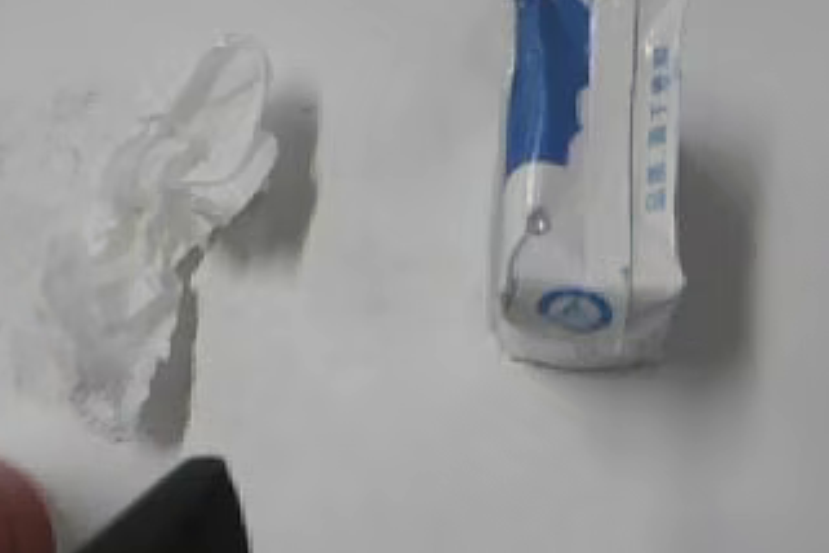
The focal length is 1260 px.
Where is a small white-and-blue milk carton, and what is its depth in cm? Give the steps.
Pixel: (587, 161)
Opposite edges: (494, 166), (677, 166)
Size in pixels = 677 - 494 = 183 px
True size ~ 3.3 cm
Depth = focal length * true size / size in pixels = 1260 * 3.3 / 183 = 22.7 cm
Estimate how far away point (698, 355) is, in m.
0.322
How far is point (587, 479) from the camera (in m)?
0.316
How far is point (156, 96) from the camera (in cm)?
29.7
